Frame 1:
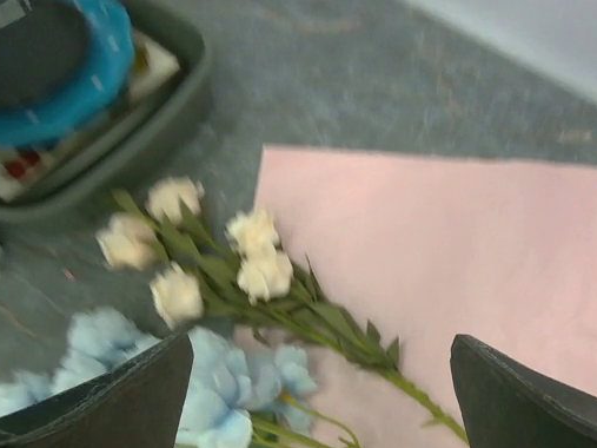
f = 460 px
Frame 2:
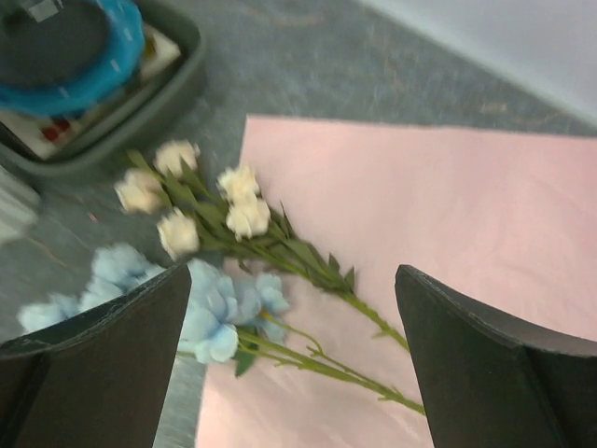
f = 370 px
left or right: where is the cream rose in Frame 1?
left
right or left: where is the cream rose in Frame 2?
left
